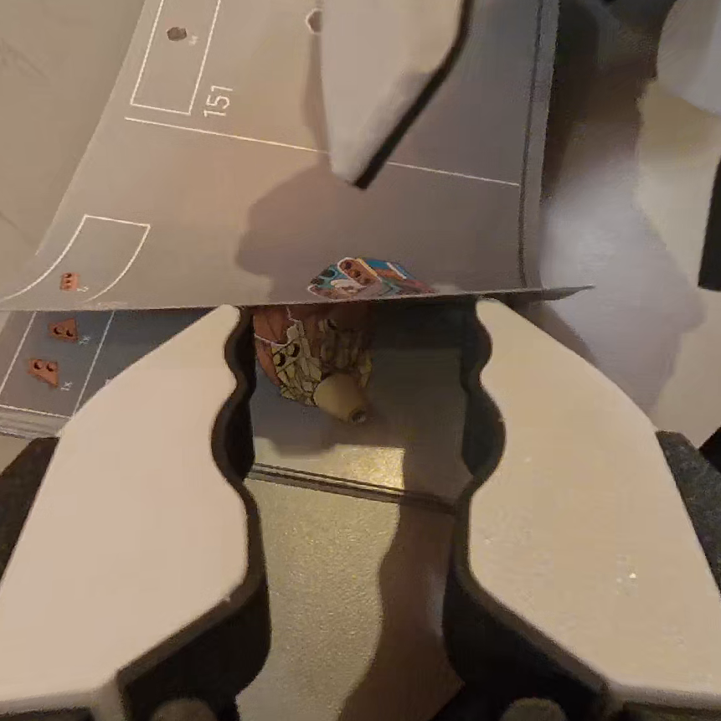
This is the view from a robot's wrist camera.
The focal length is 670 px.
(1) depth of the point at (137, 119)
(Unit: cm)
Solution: 19.7
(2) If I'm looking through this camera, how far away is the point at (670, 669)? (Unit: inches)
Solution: 2.5
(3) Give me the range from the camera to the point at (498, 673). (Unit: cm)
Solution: 7.2
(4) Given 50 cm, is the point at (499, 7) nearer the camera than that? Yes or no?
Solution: Yes.
